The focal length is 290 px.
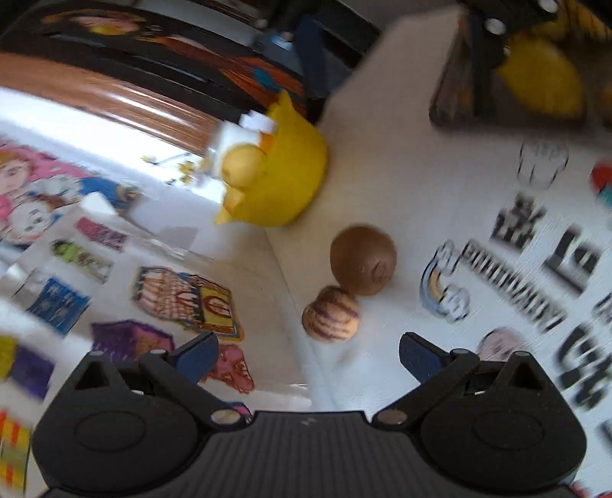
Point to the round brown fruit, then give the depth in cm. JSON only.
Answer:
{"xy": [362, 264], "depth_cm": 20.7}

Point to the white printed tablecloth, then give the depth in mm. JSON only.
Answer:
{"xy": [402, 199], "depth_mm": 243}

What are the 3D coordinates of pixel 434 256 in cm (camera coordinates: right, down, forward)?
(9.2, -0.6, 19.3)

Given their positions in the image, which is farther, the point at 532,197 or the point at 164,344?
the point at 164,344

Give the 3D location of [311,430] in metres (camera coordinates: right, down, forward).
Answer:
(0.001, 0.037, 0.056)

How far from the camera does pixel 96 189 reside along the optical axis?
299 mm

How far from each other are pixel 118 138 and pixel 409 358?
545 mm

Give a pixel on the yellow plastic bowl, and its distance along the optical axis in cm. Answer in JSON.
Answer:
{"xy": [290, 184], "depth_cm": 34.8}

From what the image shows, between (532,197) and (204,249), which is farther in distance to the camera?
(204,249)

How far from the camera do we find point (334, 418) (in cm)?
6.0

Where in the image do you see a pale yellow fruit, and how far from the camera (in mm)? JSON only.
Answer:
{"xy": [244, 166], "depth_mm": 300}

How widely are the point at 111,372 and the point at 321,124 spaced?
504 mm

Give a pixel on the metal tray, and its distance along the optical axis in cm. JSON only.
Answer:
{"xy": [445, 100], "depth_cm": 21.0}

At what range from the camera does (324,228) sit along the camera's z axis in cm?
34.3

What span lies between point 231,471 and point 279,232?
0.427 metres

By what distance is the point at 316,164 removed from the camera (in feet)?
1.193

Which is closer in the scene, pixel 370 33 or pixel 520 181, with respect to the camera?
pixel 520 181

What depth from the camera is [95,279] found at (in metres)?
0.193

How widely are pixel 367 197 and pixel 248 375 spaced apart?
0.686 feet

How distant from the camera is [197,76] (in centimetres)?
61.5

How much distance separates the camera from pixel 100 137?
14.71 inches

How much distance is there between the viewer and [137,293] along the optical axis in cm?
21.2
